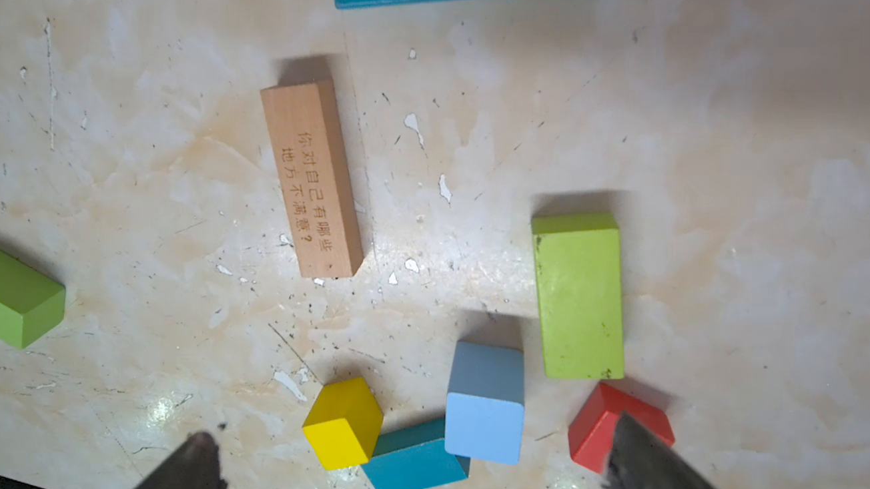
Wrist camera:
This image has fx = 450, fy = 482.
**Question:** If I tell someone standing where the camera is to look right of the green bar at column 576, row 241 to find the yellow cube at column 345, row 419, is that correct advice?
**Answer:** No.

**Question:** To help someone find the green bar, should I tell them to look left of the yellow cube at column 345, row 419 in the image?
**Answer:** No.

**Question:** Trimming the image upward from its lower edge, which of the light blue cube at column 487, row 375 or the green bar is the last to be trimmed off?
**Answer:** The green bar.

